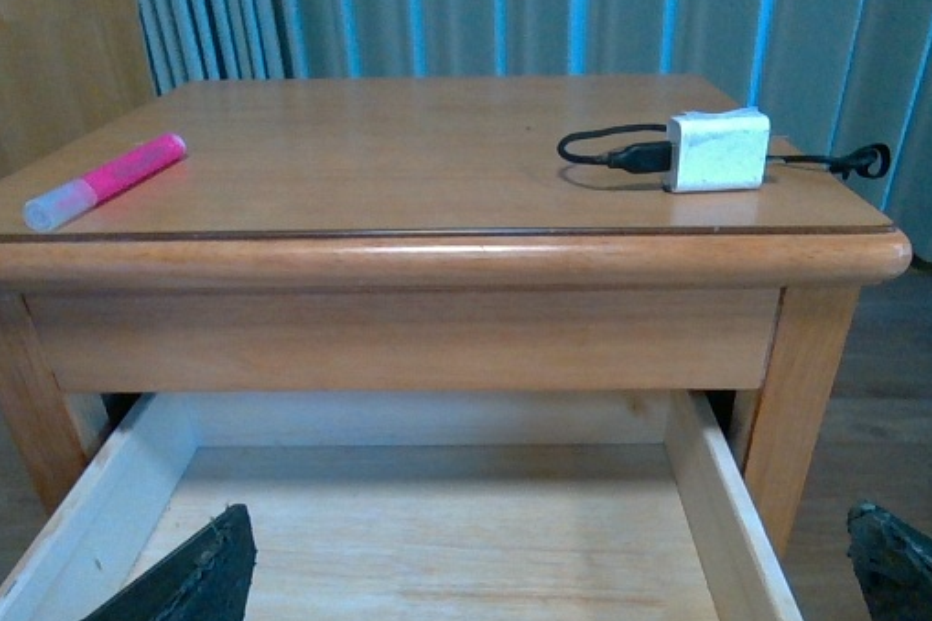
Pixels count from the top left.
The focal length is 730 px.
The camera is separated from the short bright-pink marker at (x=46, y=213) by 34 centimeters.
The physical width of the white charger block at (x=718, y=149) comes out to 5 centimeters.
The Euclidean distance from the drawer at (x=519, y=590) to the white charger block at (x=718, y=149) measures 26 centimeters.
